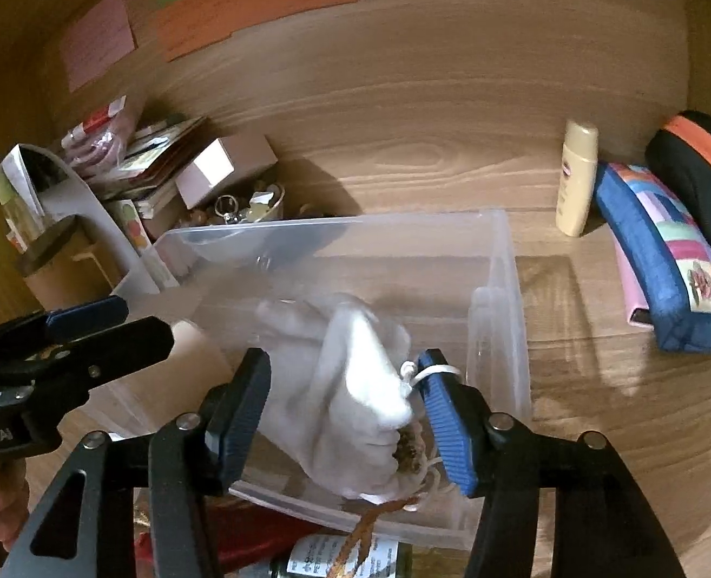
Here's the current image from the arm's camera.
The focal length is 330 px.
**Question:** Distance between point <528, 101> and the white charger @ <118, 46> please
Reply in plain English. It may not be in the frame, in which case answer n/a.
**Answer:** n/a

**Question:** Give me the depth of point <235, 426>. Reply in plain English.
**Answer:** The range from the camera to point <235, 426> is 76 millimeters.

**Question:** Can you tell how far point <187, 237> is from the camera? Reply in plain English.
**Answer:** The distance between the lens and point <187, 237> is 242 millimeters.

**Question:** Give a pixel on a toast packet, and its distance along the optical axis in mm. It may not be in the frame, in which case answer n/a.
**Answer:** n/a

